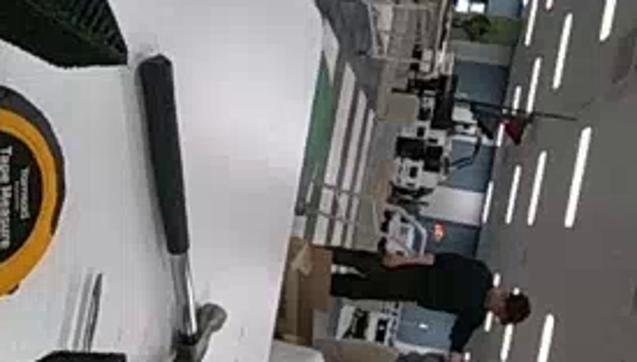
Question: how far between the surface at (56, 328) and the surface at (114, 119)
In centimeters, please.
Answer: 11.8 centimeters

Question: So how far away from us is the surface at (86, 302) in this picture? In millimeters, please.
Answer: 282 millimeters

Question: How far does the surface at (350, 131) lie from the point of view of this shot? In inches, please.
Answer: 204.8 inches

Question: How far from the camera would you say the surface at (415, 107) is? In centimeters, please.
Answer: 681.0 centimeters

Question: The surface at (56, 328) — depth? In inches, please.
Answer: 10.2 inches

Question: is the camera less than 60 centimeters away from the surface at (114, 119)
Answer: yes

